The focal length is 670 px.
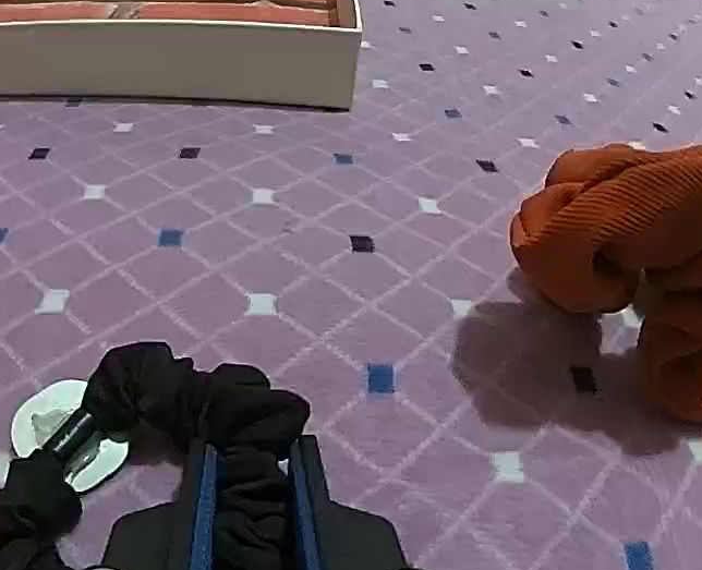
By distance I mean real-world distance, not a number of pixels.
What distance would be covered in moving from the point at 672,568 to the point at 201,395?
0.104 meters

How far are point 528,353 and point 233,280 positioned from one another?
3.05 inches

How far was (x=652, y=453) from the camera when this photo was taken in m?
0.144

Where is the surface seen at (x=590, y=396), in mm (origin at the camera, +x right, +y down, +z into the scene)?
(59, 27, 156)

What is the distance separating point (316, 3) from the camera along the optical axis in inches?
14.65

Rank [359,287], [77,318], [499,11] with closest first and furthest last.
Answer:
[77,318], [359,287], [499,11]

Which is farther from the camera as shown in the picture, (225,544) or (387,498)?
(387,498)

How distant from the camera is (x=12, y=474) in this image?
10.7 centimetres

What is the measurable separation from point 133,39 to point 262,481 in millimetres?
197

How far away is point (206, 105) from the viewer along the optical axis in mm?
255

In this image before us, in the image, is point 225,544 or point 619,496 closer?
point 225,544

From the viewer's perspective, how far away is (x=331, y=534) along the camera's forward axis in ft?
0.292

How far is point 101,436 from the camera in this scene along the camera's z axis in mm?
125

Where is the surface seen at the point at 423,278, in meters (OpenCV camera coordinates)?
(0.020, -0.002, 0.183)

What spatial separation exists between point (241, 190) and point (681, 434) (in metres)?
0.145

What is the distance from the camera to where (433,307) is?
0.573 ft

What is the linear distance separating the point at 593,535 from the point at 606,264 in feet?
0.181

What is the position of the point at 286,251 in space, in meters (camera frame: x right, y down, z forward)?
(-0.018, -0.009, 0.186)

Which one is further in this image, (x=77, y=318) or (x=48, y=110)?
(x=48, y=110)

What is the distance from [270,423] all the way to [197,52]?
179 mm

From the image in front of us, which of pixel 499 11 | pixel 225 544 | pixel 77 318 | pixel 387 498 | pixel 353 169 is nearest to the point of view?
pixel 225 544

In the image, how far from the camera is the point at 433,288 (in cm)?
18.1

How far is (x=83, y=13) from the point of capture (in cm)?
33.5
